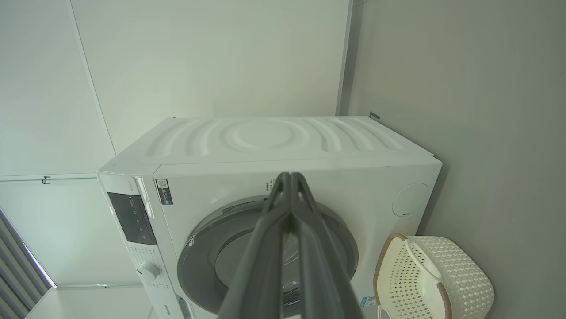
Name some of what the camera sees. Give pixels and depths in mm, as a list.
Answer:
- door (204, 252): 529 mm

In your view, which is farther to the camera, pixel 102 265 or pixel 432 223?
pixel 102 265

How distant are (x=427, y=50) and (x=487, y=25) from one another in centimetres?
17.2

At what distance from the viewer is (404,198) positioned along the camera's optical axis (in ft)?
1.832

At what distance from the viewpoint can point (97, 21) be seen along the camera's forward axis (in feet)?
2.684

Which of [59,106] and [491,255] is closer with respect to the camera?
[491,255]

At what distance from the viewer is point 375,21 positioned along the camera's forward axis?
2.831 ft

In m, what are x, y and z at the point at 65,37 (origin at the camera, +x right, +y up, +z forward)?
(-0.882, 0.558, 0.831)

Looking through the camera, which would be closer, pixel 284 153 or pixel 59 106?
pixel 284 153

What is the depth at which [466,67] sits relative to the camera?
0.486 meters

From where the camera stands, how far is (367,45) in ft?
3.037

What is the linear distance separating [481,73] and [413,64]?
0.240 m

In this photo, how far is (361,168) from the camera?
0.509 meters

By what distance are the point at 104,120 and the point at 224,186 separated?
0.899 metres

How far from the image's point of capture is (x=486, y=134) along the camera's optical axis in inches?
17.43

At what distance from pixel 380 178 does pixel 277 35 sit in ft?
2.525

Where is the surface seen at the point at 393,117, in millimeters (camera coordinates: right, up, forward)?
(391, 203, 756)

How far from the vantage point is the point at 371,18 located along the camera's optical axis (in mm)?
889
